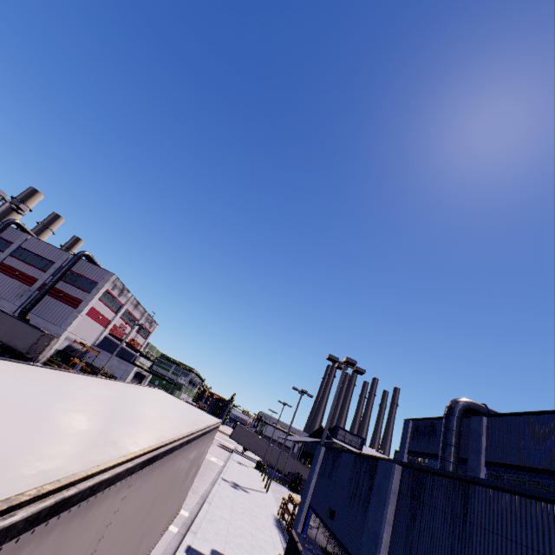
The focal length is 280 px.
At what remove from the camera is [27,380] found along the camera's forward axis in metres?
3.60

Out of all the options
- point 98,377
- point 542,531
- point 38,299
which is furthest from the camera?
point 38,299

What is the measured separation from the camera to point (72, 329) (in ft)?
131

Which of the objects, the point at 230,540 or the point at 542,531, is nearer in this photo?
the point at 542,531

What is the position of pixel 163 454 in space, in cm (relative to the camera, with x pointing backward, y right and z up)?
(-384, -158, -245)

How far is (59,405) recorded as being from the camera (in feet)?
10.6

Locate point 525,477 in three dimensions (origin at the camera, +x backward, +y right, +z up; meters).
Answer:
(-12.37, 11.03, -8.91)

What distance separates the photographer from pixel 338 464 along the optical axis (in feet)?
37.6

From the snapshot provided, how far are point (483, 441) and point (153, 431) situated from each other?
18153 millimetres

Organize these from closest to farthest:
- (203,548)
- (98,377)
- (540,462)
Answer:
1. (98,377)
2. (203,548)
3. (540,462)

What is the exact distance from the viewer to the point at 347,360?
16.5 metres

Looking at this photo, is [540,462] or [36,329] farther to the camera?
[36,329]

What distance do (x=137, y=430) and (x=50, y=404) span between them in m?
1.12

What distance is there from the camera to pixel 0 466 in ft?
5.43

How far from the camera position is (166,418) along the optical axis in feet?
18.2

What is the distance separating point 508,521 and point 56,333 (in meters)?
48.2

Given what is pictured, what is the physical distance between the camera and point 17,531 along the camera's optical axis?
1.50 meters

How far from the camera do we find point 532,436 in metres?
12.7

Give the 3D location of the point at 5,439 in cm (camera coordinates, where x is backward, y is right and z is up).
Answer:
(-198, -194, -115)

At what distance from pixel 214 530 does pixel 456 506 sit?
11.8 meters

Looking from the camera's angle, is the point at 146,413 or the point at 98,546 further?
the point at 146,413

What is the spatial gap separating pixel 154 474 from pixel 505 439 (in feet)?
57.0

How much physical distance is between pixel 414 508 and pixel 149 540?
18.6 feet
